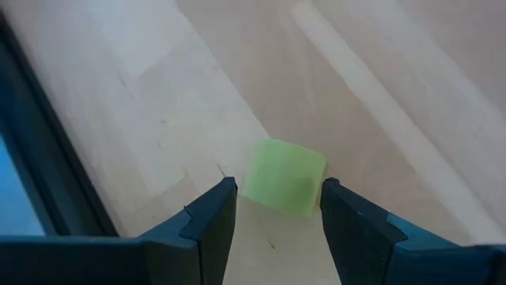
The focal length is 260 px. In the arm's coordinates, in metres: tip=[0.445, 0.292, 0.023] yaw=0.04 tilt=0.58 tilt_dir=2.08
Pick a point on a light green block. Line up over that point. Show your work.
Light green block: pixel (281, 185)
Where the gripper would land: (285, 188)
Error right in the picture ≈ -0.002 m
Error up in the picture ≈ 0.002 m
Picture right, in the arm's axes = (cos(yaw), sin(yaw)) = (cos(0.04), sin(0.04)) = (0.999, 0.040)
Picture up, in the arm's axes = (-sin(yaw), cos(yaw)) = (-0.040, 0.999)
Move = error right × picture right + error up × picture up = -0.002 × (0.999, 0.040) + 0.002 × (-0.040, 0.999) = (-0.002, 0.002) m
New position = tip + move = (0.445, 0.292) + (-0.002, 0.002) = (0.443, 0.294) m
Distance to move = √((-0.002)² + 0.002²) = 0.003 m
Already lined up (within 0.02 m)? 0.003 < 0.02, so yes
